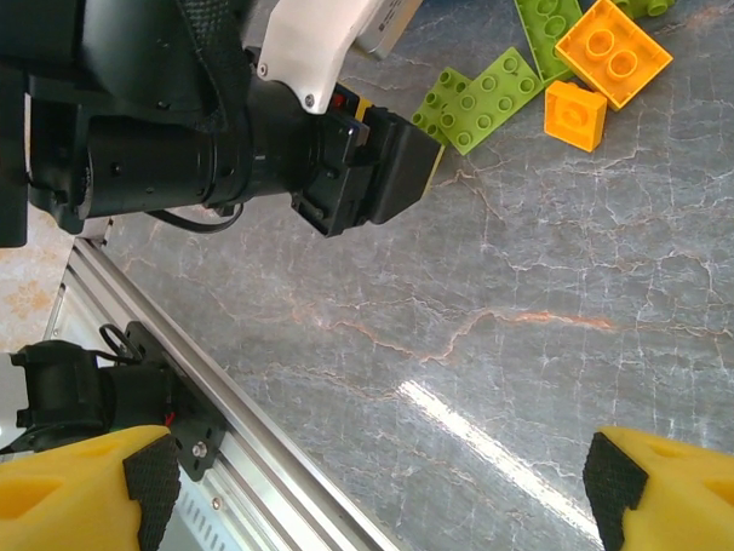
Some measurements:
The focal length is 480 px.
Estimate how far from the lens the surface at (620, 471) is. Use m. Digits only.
0.080
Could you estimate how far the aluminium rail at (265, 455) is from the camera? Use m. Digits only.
0.405
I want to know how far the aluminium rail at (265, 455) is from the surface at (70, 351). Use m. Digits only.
0.188
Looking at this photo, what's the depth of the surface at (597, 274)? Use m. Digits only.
0.258
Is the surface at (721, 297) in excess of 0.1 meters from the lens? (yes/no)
Yes
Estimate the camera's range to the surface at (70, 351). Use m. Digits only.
0.406
